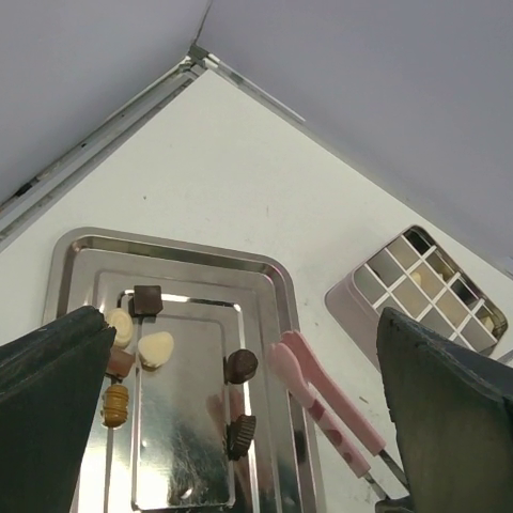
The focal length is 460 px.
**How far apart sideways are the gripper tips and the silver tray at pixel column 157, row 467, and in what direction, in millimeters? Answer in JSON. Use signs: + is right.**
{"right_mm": -76}

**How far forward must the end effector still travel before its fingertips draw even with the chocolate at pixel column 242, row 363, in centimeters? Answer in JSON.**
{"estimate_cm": 12.8}

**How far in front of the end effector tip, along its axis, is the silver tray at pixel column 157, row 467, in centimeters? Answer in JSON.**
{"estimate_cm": 2.9}

